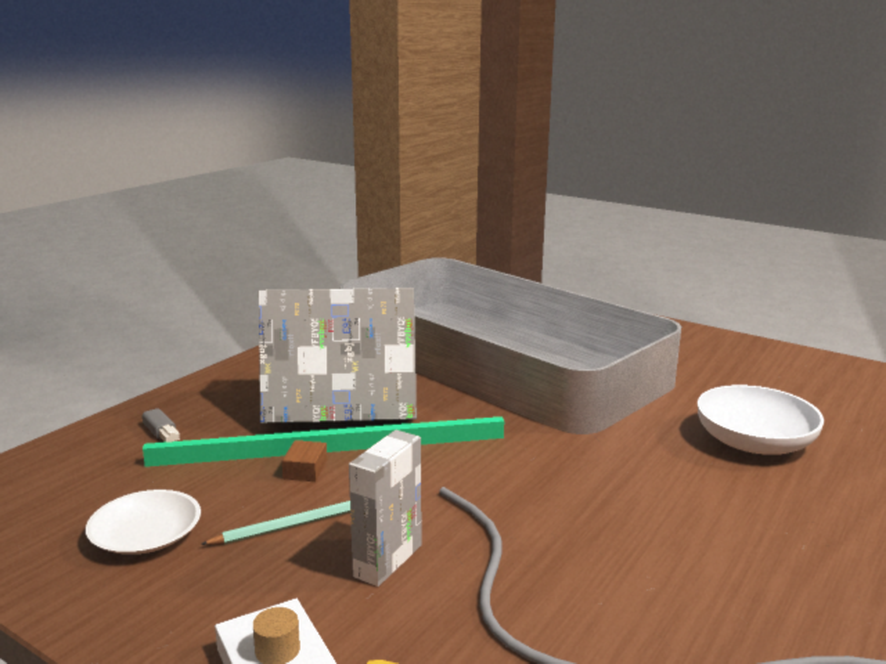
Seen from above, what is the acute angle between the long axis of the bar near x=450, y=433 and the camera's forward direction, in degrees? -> 80°.
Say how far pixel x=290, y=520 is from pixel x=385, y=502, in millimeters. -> 103 millimetres.
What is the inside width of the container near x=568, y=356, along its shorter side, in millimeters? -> 163 millimetres.
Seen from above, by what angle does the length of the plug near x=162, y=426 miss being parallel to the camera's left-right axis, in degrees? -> 53°.
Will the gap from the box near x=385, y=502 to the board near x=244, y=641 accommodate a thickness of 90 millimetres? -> No.
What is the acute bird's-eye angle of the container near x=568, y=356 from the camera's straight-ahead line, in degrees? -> 46°.
